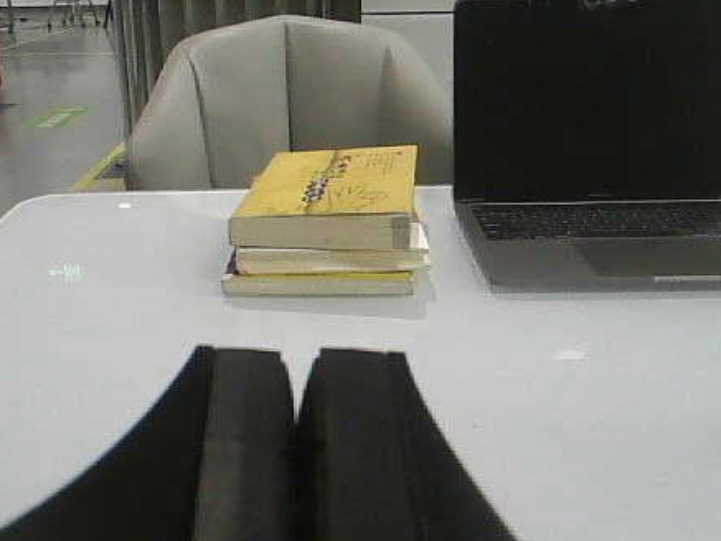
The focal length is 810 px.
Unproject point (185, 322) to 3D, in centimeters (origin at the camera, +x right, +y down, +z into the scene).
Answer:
(-13.2, 3.9, 61.0)

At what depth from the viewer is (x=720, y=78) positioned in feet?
2.67

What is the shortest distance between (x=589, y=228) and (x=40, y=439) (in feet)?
1.68

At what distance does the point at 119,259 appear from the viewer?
28.69 inches

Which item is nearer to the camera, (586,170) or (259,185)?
(259,185)

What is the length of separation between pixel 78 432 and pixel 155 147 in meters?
0.63

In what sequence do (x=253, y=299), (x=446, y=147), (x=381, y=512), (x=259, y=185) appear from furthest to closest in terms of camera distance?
(x=446, y=147) > (x=259, y=185) > (x=253, y=299) > (x=381, y=512)

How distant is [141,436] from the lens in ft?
0.30

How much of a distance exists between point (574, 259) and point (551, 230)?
69 mm

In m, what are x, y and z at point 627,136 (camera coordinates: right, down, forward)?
(0.262, -0.133, 0.821)

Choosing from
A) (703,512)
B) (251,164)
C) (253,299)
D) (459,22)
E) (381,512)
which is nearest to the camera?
(381,512)

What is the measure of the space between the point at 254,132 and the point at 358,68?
0.578ft

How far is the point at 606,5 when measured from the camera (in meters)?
0.79

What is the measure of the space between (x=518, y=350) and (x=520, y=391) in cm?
5.5

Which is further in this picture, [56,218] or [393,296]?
[56,218]

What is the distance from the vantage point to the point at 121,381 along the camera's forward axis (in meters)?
0.53

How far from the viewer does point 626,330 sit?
23.58 inches

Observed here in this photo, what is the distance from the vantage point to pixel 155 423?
0.306ft

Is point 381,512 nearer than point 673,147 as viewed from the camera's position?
Yes

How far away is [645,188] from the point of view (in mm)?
832

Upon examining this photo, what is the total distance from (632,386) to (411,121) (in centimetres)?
65.2

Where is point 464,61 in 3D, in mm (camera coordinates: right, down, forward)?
(102, -205, 799)

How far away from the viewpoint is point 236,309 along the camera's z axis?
0.63 metres
